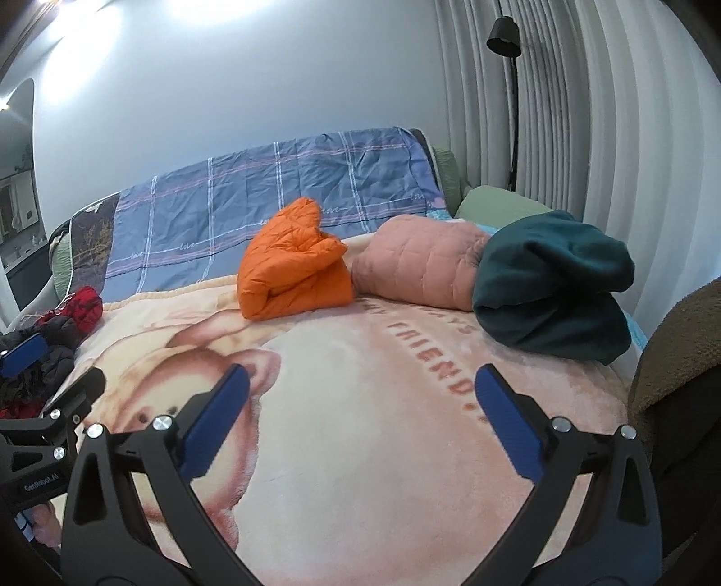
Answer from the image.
The z-distance from the camera to the blue plaid quilt seen at (271, 199) is 105 centimeters.
In this photo, of the dark green garment seen at (554, 289) and the point at (384, 239), the more distant one is the point at (384, 239).
The distance from the dark green garment seen at (554, 289) to the point at (306, 92) is 135 centimeters.
In camera coordinates, the point at (338, 144) has a depth of 111 centimeters.
